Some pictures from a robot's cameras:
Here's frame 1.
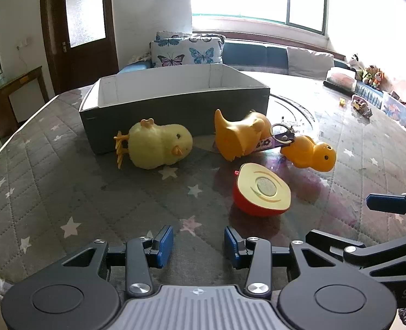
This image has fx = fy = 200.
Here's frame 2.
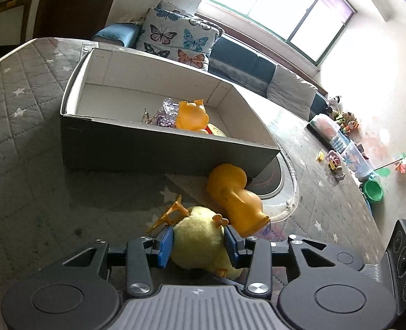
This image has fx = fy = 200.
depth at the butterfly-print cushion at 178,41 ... 136.0 centimeters
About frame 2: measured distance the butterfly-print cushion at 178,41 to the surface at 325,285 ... 166.4 centimeters
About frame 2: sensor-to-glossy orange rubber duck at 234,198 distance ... 20.6 centimeters
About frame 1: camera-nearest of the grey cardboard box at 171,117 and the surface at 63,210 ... The surface at 63,210
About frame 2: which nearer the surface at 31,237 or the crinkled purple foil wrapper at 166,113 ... The surface at 31,237
